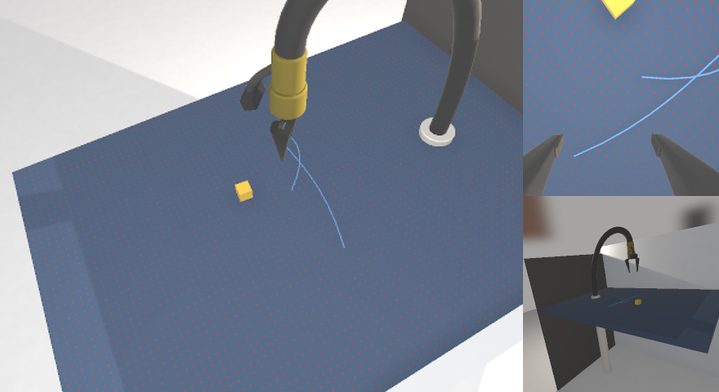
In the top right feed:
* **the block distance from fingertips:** 0.221m
